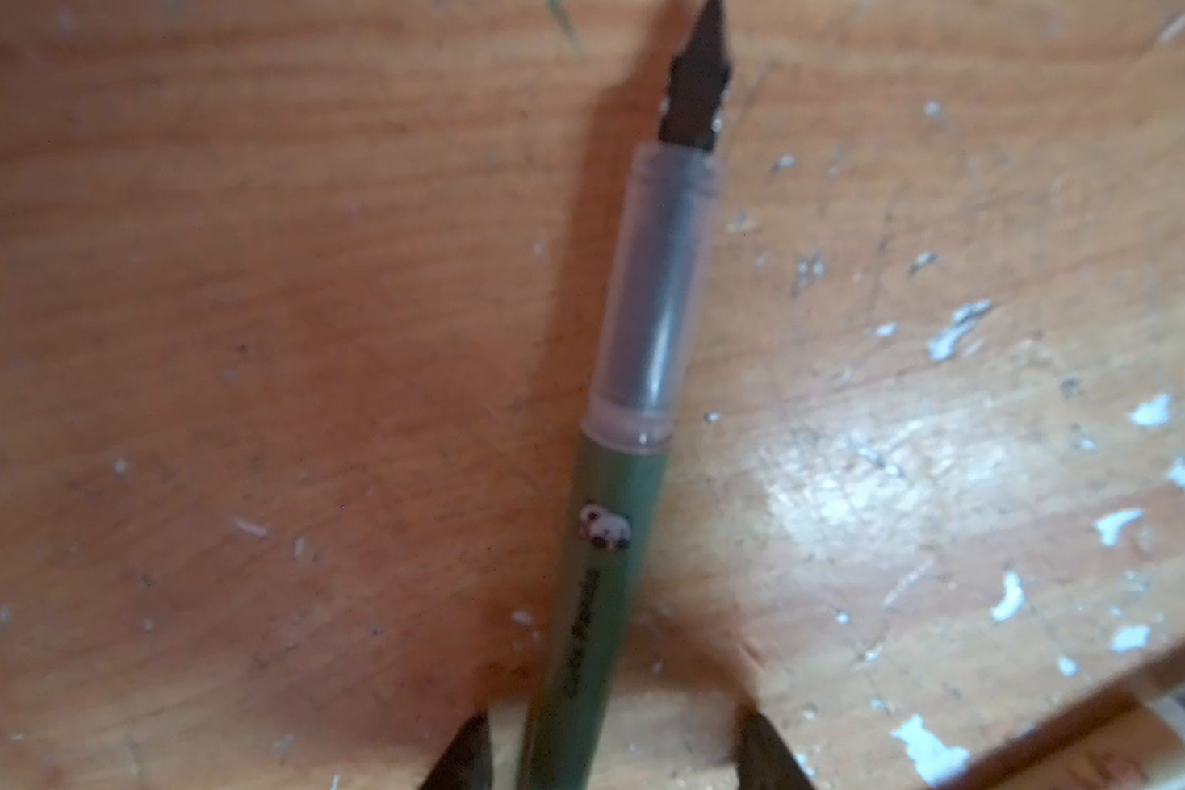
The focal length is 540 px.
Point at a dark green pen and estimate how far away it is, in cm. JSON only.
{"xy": [605, 554], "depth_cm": 7.3}
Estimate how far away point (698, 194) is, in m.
0.062
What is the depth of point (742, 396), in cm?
7.5
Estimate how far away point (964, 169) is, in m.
0.065
